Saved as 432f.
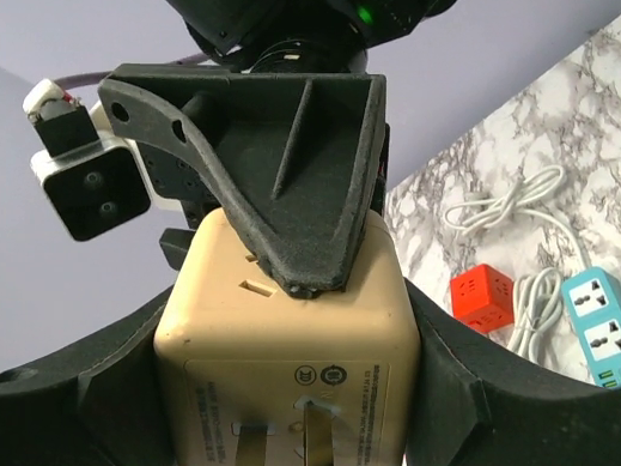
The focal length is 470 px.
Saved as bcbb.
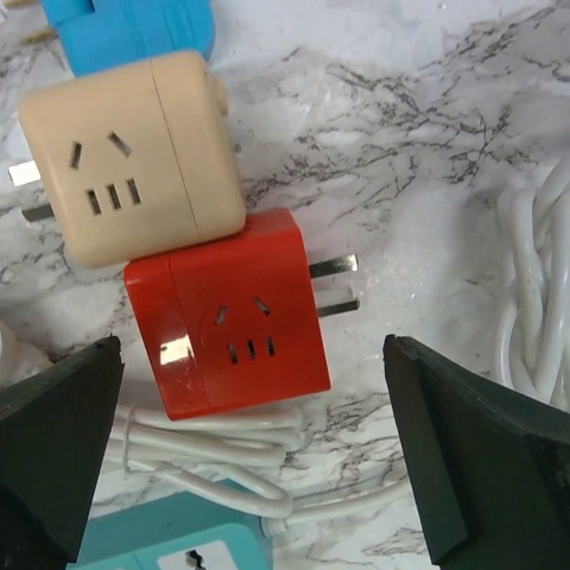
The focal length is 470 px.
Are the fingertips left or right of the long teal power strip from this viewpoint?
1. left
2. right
2. right
